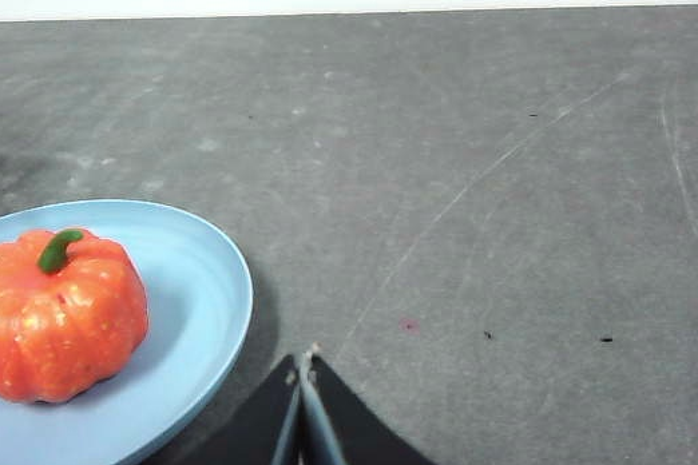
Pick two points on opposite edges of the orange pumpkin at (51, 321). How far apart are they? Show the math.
True size ≈ 7.6 cm
Edge pixels: (18, 238), (79, 392)
Size in the image = √((79 − 18)² + (392 − 238)²) = 166 px
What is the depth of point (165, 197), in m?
0.41
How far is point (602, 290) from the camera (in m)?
0.31
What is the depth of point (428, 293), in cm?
31.5
